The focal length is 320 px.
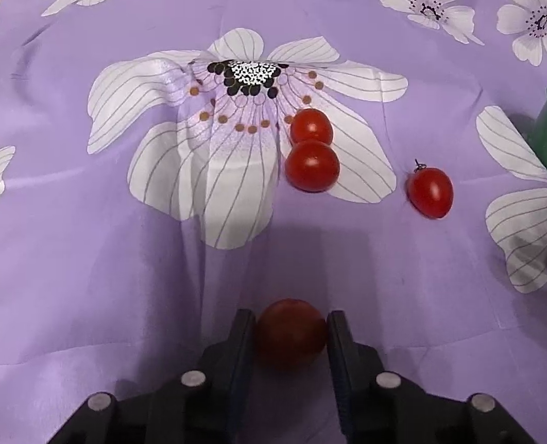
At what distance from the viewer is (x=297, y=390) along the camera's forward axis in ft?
0.37

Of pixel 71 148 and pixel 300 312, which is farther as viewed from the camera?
pixel 71 148

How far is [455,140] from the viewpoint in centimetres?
20.8

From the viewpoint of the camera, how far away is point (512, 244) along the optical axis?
168mm

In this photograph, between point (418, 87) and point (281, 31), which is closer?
point (418, 87)

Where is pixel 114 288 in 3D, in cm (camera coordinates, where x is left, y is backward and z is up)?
(5.9, -10.4, -2.4)

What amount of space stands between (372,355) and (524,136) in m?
0.32

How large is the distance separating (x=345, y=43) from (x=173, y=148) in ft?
0.77

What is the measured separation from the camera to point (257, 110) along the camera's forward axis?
0.630 ft

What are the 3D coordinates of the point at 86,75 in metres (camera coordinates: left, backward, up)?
(0.158, -0.210, 0.124)

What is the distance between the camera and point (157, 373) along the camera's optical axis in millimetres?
86

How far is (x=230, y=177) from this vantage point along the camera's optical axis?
17.0 cm

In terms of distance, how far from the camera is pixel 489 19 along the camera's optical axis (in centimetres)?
46.6

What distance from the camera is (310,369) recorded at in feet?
0.39

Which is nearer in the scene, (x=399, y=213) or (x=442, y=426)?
(x=442, y=426)

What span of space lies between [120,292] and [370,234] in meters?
0.12

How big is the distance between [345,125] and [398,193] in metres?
0.06
